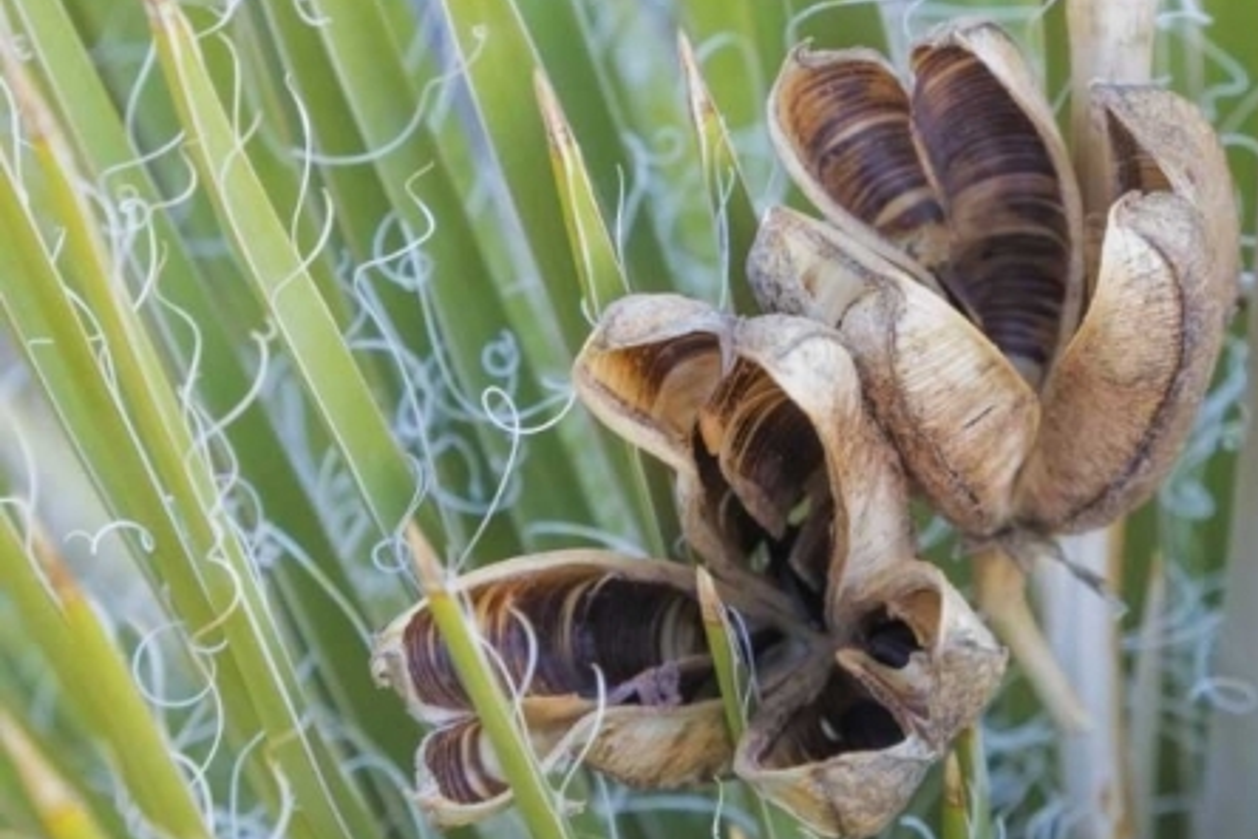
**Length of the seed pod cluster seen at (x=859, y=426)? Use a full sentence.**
Along its longest axis, the seed pod cluster seen at (x=859, y=426) measures 8.7 centimeters.

